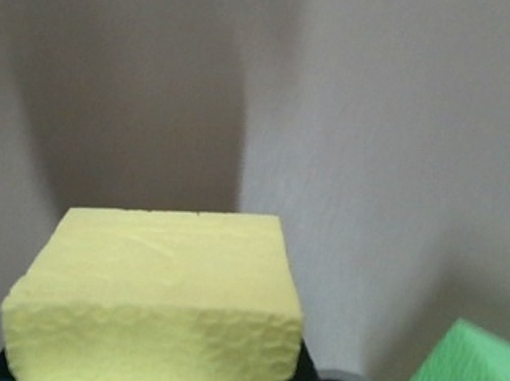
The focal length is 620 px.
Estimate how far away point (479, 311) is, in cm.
23.5
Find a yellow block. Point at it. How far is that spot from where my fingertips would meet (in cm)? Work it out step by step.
Where the fingertips would meet: pixel (163, 356), depth ~ 16.4 cm
Yellow block: pixel (153, 324), depth ~ 11.8 cm
Forward = object depth - fingertip depth = 11.8 - 16.4 = -4.6 cm
Right of the fingertips ~ 0.1 cm
Down from the fingertips ~ -2.4 cm
Straight-line distance = sqrt(forward**2 + right**2 + down**2) = sqrt((-4.6)**2 + 0.1**2 + (-2.4)**2) = 5.2 cm
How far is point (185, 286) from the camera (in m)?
0.128
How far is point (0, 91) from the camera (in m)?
0.207
